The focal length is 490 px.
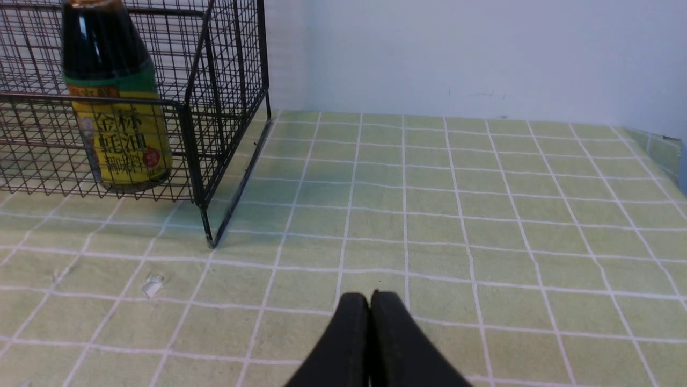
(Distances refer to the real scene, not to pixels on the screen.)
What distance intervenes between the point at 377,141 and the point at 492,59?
16.1cm

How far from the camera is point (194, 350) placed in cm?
30.4

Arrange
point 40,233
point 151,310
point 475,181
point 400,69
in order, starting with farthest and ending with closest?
point 400,69 > point 475,181 > point 40,233 > point 151,310

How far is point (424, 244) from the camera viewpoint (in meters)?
0.396

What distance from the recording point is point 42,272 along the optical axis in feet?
1.164

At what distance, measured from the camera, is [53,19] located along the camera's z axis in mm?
555

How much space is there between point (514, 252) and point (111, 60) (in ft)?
1.098

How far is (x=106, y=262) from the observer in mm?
366

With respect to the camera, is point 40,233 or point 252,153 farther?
point 252,153

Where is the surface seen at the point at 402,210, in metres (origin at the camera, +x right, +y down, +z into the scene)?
(0.044, 0.007, 0.434)

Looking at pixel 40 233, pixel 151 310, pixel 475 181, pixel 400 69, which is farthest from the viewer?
pixel 400 69

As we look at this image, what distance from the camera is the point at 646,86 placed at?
0.562 meters

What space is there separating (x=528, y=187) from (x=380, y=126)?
0.185 m

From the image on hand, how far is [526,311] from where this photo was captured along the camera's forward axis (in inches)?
13.30

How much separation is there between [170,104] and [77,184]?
0.183m

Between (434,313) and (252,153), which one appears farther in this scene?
(252,153)

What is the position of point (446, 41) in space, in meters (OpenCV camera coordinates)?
(0.103, -0.179, 0.543)

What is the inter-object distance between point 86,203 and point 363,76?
0.321 metres

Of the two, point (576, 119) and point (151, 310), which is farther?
point (576, 119)

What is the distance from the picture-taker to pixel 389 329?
0.309ft

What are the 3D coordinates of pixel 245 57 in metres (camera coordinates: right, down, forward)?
(-0.109, -0.145, 0.488)

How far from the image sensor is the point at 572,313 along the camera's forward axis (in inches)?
13.32

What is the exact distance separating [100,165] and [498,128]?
420 millimetres
